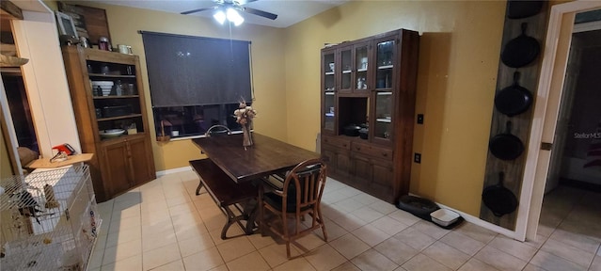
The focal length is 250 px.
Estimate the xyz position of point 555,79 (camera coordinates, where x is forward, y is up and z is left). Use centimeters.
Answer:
(194, 44, -201)

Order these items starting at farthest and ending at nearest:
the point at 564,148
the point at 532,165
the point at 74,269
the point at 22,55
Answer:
1. the point at 564,148
2. the point at 22,55
3. the point at 532,165
4. the point at 74,269

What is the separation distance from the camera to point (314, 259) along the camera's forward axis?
206 cm

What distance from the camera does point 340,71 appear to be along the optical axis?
3396 mm

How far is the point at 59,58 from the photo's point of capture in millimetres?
2677

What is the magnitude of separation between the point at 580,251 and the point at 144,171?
505 centimetres

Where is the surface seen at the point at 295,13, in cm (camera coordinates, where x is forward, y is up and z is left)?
(399, 198, 8)

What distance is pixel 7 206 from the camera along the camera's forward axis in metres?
1.39

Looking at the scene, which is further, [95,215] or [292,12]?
[292,12]

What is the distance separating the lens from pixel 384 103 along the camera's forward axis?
9.77ft

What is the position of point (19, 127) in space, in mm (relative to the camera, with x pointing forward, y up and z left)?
(2513, 81, 2870)

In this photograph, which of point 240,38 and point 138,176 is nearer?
point 138,176

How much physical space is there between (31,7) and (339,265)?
3780 mm

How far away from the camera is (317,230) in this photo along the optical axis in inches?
97.0

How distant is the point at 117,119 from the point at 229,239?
257cm

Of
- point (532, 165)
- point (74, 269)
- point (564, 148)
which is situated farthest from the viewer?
point (564, 148)

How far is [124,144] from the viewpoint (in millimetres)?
3413

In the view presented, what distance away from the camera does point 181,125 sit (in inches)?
168

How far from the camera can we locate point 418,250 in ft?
7.03

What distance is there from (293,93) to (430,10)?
2796 millimetres

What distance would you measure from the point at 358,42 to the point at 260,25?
230 centimetres

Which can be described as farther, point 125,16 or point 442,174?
point 125,16

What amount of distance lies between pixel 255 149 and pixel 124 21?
2.78 m
